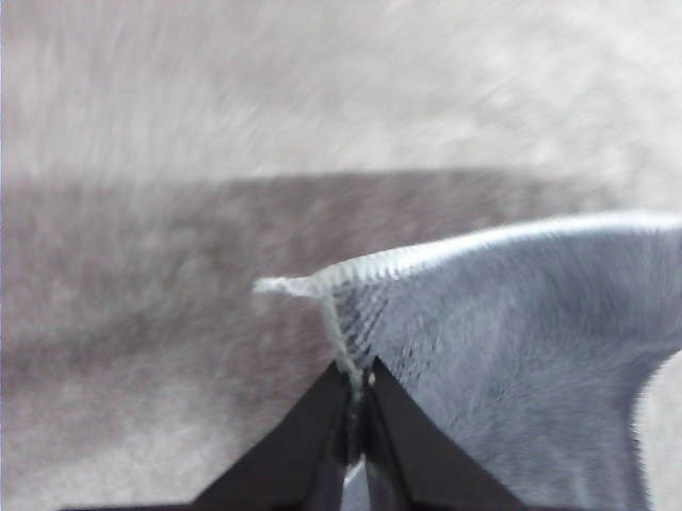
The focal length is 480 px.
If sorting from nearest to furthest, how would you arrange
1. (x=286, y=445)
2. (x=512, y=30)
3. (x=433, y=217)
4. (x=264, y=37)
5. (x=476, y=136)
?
(x=286, y=445) → (x=264, y=37) → (x=433, y=217) → (x=476, y=136) → (x=512, y=30)

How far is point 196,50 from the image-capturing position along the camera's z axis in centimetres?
15.6

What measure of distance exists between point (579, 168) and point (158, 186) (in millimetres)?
236

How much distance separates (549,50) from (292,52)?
172 mm

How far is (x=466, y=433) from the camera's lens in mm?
205

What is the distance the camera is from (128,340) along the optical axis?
13.7cm

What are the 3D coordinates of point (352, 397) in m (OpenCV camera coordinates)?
(-0.001, 0.032, 0.107)

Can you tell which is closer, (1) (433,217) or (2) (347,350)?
(2) (347,350)

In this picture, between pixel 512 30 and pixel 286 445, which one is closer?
pixel 286 445

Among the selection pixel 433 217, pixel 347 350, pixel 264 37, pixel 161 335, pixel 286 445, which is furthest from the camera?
pixel 433 217

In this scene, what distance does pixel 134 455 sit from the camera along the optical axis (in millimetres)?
135

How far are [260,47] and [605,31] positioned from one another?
25.9 cm

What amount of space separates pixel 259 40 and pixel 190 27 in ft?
0.08

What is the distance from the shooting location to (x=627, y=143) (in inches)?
12.64

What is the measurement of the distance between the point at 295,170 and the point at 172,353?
7.4 cm

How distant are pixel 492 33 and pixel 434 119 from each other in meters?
0.07

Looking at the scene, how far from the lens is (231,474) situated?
0.244 feet

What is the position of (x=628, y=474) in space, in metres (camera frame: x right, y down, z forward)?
(0.149, 0.120, 0.264)

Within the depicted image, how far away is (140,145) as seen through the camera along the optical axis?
0.14m

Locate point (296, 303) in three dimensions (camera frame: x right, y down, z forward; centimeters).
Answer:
(-2.0, 1.7, 16.8)

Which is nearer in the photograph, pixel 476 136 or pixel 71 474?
pixel 71 474

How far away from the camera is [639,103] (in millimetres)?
337

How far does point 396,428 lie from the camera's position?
0.09m
